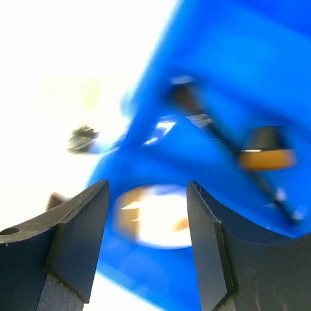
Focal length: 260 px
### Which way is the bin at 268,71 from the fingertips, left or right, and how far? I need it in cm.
Should be 10.9 cm right.

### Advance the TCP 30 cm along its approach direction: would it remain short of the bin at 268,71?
No

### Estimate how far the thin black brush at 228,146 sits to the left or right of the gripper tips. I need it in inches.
Estimate: 2.9 in right.

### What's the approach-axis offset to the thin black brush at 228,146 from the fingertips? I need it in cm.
About 8.1 cm.

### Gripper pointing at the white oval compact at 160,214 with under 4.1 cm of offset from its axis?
No

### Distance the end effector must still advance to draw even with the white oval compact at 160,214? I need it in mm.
Roughly 26 mm ahead of the tips.

